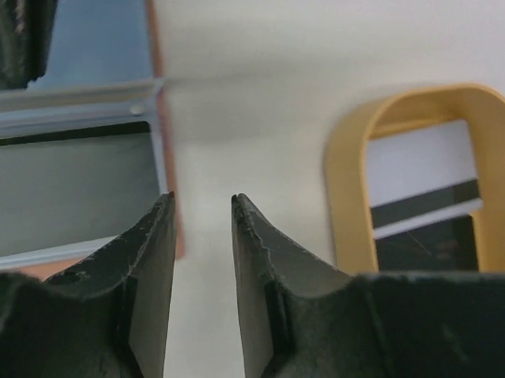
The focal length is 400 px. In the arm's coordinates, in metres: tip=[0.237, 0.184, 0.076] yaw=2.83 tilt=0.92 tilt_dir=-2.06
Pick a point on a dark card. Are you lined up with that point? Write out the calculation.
Dark card: at (56, 187)
Where the gripper would land if lowered vertically: (174, 188)
Error right in the picture ≈ -0.058 m
Error up in the picture ≈ 0.002 m
Picture right, in the arm's axes = (cos(yaw), sin(yaw)) = (cos(2.83), sin(2.83)) = (-0.952, 0.307)
Picture up, in the arm's axes = (-sin(yaw), cos(yaw)) = (-0.307, -0.952)
Move = error right × picture right + error up × picture up = -0.058 × (-0.952, 0.307) + 0.002 × (-0.307, -0.952) = (0.055, -0.020) m
New position = tip + move = (0.237, 0.184) + (0.055, -0.020) = (0.292, 0.164) m
Distance to move = √(0.055² + (-0.020)²) = 0.059 m
Lined up (within 0.02 m)? 0.059 ≥ 0.02, so no
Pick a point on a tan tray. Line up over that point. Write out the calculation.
Tan tray: at (338, 182)
Where the gripper would land if lowered vertically: (174, 188)
Error right in the picture ≈ 0.086 m
Error up in the picture ≈ 0.003 m
Picture right, in the arm's axes = (cos(yaw), sin(yaw)) = (cos(2.83), sin(2.83)) = (-0.952, 0.307)
Picture up, in the arm's axes = (-sin(yaw), cos(yaw)) = (-0.307, -0.952)
Move = error right × picture right + error up × picture up = 0.086 × (-0.952, 0.307) + 0.003 × (-0.307, -0.952) = (-0.083, 0.024) m
New position = tip + move = (0.237, 0.184) + (-0.083, 0.024) = (0.154, 0.208) m
Distance to move = √((-0.083)² + 0.024²) = 0.086 m
Already lined up (within 0.02 m)? 0.086 ≥ 0.02, so no
